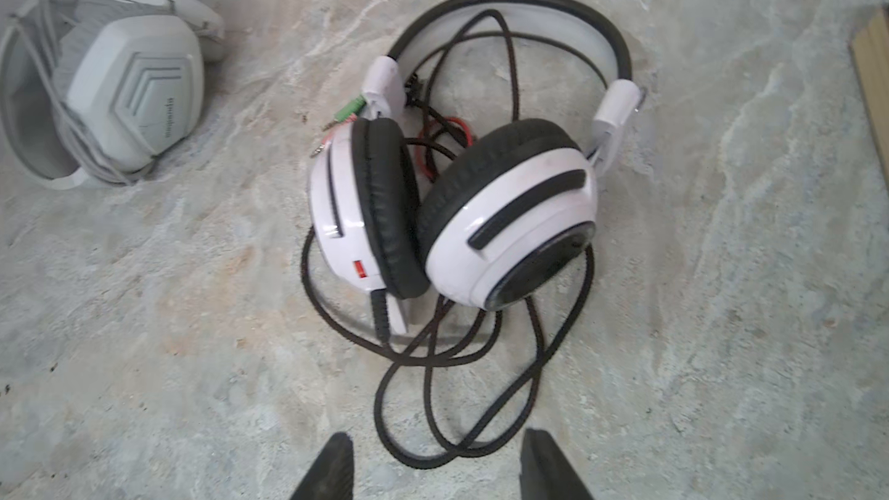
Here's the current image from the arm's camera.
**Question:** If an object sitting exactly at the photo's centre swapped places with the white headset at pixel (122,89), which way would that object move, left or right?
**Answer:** Left.

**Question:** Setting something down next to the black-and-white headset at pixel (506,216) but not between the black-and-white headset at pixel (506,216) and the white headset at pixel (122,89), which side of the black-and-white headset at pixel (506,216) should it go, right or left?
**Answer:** Right.

